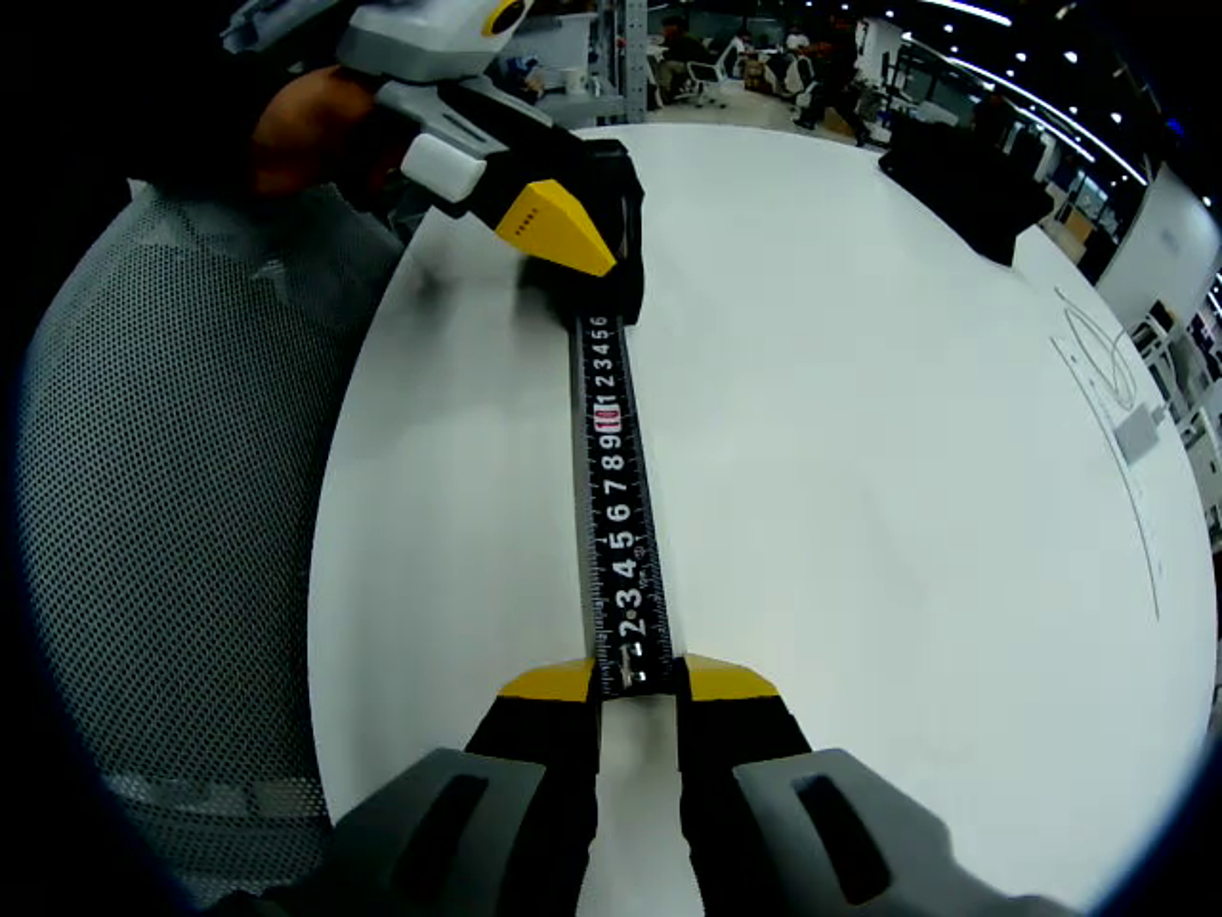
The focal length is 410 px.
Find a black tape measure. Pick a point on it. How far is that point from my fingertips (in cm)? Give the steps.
Where the fingertips would meet: pixel (639, 653), depth ≈ 12.5 cm
Black tape measure: pixel (625, 600), depth ≈ 12.4 cm
Ahead = object depth - fingertip depth = 12.4 - 12.5 = -0.1 cm
Right of the fingertips ≈ -0.5 cm
Down from the fingertips ≈ -2.0 cm
Straight-line distance = sqrt(ahead^2 + right^2 + down^2) = sqrt((-0.1)^2 + (-0.5)^2 + (-2.0)^2) = 2.1 cm
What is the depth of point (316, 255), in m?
0.187
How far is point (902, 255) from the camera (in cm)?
24.5
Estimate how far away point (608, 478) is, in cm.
14.5
